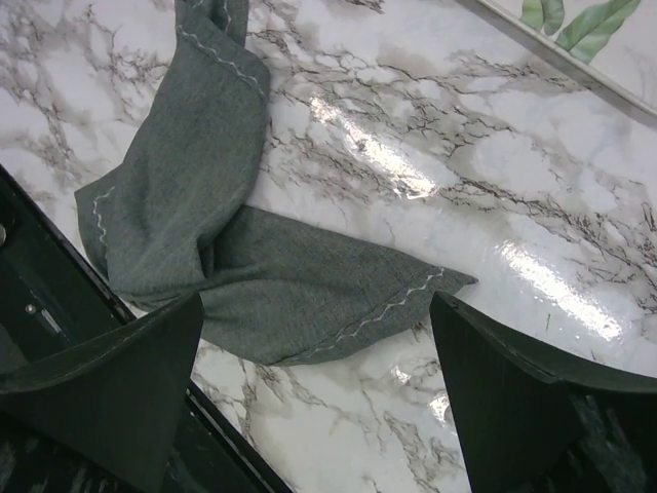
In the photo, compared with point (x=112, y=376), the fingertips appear higher.
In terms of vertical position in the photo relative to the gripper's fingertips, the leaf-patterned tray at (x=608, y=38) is further up.
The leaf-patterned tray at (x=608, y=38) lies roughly 11.9 in from the fingertips.
